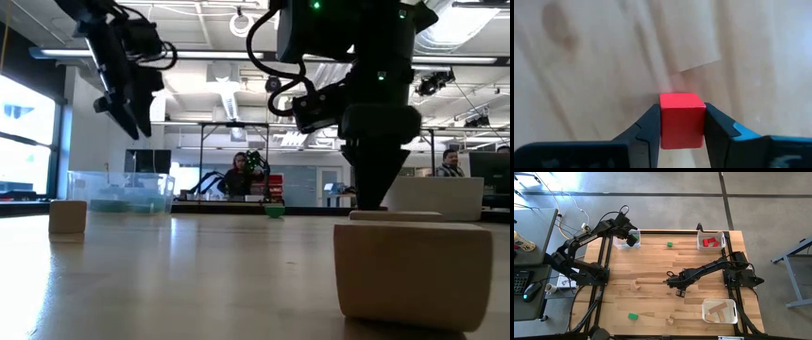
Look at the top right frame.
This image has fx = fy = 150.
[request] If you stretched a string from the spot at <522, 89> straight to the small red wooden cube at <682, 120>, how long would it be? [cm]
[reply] Estimated: 12.2 cm.
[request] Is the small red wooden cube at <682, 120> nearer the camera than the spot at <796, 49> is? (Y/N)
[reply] Y
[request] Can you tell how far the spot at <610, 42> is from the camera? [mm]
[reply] Looks like 112 mm.
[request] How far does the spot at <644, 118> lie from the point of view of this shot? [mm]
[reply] Maybe 81 mm.
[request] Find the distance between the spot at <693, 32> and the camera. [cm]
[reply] Around 11.5 cm.
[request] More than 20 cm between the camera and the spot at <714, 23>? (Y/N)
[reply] N
